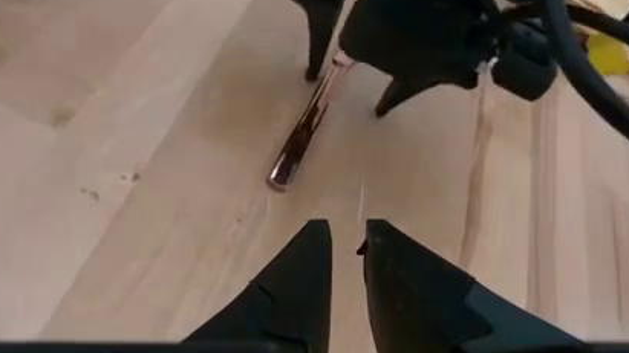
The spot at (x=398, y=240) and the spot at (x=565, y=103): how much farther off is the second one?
around 33.8 cm
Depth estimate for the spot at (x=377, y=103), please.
around 34.9 cm
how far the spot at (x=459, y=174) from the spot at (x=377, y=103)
around 7.5 cm
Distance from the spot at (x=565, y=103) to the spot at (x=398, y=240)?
around 40.0 cm
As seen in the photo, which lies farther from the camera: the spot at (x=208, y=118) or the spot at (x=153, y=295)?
the spot at (x=208, y=118)
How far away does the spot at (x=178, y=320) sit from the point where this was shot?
around 23.3 cm
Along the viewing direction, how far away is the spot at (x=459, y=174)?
around 34.4 cm
